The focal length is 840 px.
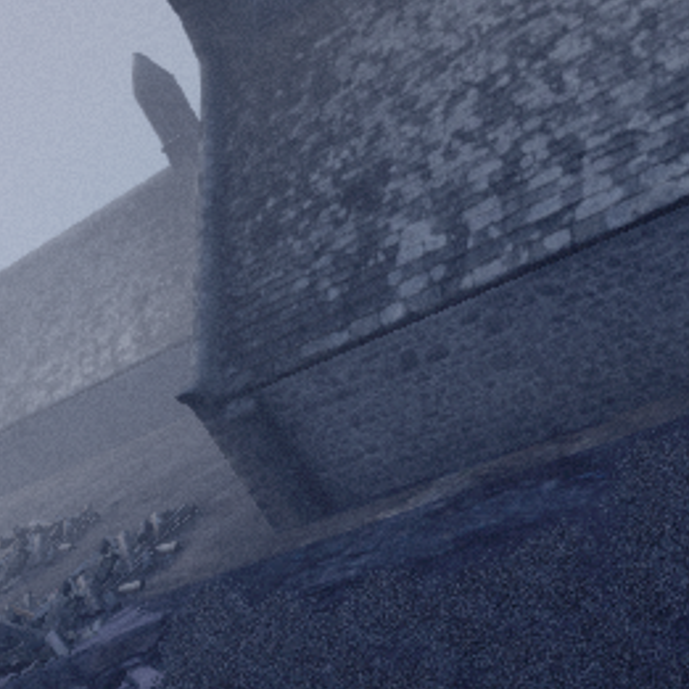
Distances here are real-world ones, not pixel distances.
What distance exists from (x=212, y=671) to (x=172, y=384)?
90.4 feet

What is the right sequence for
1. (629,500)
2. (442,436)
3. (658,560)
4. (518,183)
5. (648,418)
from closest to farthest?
(658,560)
(629,500)
(648,418)
(518,183)
(442,436)

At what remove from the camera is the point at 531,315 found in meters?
13.7

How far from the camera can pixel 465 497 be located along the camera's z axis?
13.7 metres

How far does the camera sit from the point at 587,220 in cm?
1293

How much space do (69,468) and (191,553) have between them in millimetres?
24836

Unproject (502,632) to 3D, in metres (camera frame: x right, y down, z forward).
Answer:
(1.70, 3.11, 8.67)

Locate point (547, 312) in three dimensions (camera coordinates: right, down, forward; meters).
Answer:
(3.28, -0.48, 13.63)

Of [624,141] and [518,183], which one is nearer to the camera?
[624,141]

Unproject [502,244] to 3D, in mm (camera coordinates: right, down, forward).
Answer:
(2558, -1510, 13785)

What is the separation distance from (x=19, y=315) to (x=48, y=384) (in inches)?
212

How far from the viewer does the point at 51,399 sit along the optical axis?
4115 cm

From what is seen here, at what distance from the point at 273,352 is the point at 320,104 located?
5.05 meters

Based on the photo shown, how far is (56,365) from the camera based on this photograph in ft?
137

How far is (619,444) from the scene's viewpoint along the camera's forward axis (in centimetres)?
1251

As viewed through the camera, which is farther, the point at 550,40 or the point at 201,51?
the point at 201,51

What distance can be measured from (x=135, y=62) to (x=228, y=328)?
1044 inches

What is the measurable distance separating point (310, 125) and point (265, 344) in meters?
4.46

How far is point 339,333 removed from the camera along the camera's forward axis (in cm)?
1526

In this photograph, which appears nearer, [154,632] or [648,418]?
[648,418]

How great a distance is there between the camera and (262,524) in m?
18.2

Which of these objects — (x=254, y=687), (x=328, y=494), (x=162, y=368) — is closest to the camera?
(x=254, y=687)

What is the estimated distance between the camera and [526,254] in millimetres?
13379
